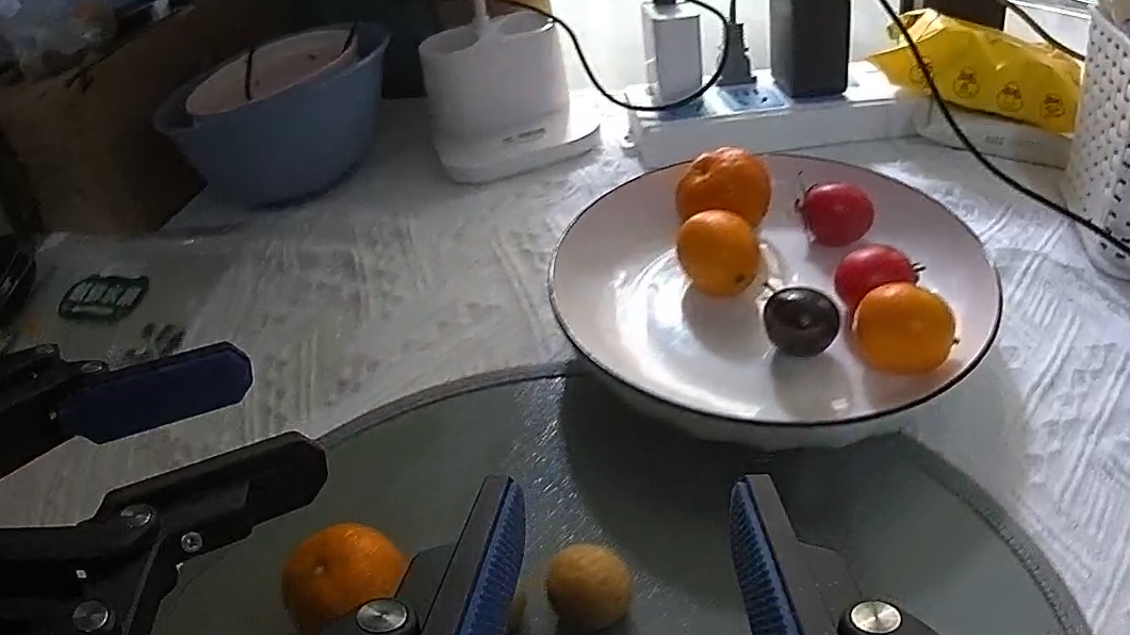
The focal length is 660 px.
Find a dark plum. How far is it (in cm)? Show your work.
Position in the image: (801, 320)
Edge pixels: (763, 321), (840, 321)
Apparent size = 840 - 763 = 77 px
Physical size ~ 2.8 cm
Depth = focal length * physical size / apparent size = 660 * 2.8 / 77 = 24.0 cm
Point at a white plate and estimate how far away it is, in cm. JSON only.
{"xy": [615, 318], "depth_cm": 26.1}
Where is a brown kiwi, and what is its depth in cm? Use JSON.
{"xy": [590, 586], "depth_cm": 16.5}
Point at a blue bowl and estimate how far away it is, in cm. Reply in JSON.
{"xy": [274, 120], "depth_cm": 32.2}
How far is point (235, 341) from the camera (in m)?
0.29
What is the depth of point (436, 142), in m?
0.40
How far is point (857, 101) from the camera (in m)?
0.37
